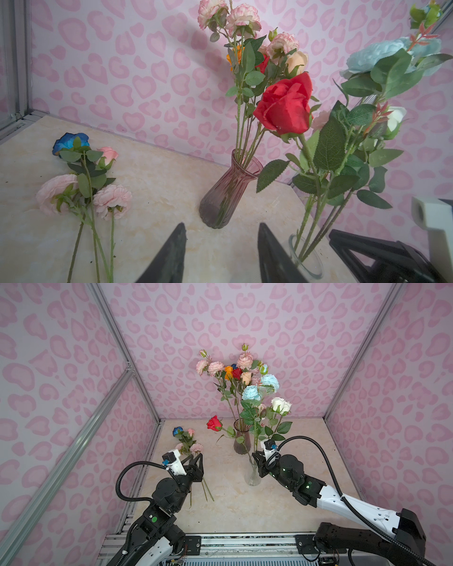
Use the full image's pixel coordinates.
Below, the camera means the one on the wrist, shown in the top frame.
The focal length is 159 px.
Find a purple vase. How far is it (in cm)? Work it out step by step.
Location: (225, 194)
Edges: (216, 182), (241, 198)
Apparent size = sqrt((241 - 216)^2 + (198 - 182)^2) = 30 px
Physical size: about 7.7 cm
Depth = focal length * physical size / apparent size = 159 * 7.7 / 30 = 40.8 cm
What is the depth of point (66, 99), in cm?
50.6
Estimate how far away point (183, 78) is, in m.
0.552
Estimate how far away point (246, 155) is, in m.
0.433
